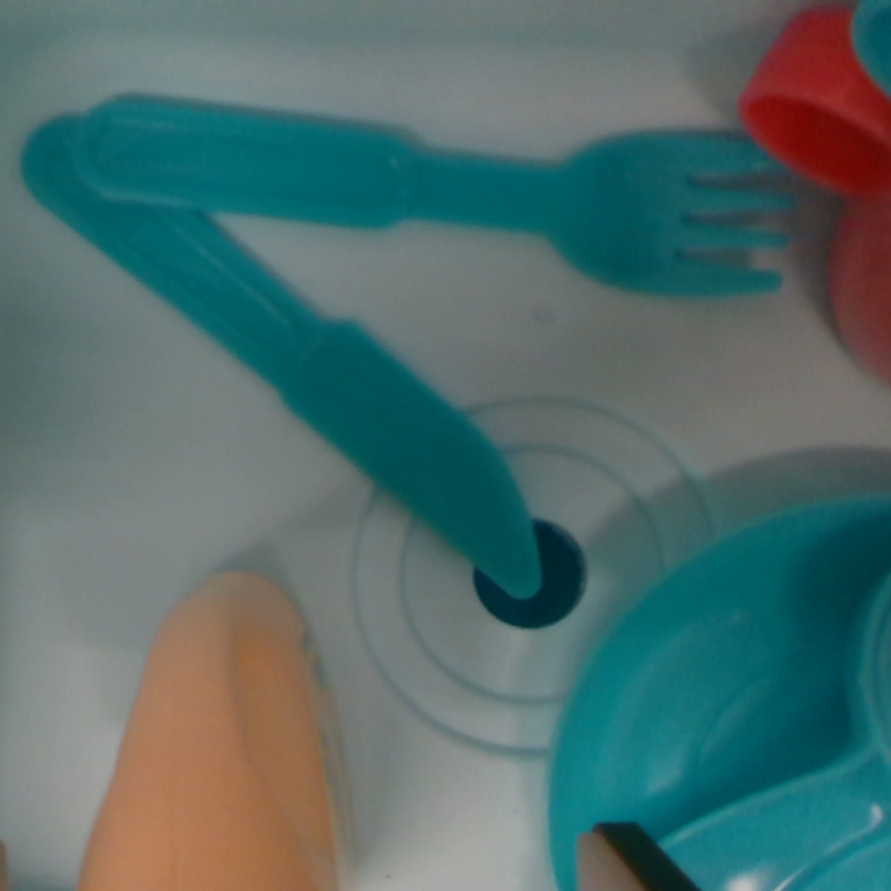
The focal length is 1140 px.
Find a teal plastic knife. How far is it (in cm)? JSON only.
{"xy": [309, 376], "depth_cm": 18.5}
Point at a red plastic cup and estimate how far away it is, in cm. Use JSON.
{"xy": [816, 106], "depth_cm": 15.0}
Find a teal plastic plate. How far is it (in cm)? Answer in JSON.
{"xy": [711, 696], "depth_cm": 17.6}
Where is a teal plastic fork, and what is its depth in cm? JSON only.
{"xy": [440, 188], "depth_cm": 18.0}
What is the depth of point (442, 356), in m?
0.184
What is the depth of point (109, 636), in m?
0.191
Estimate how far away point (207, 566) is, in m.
0.189
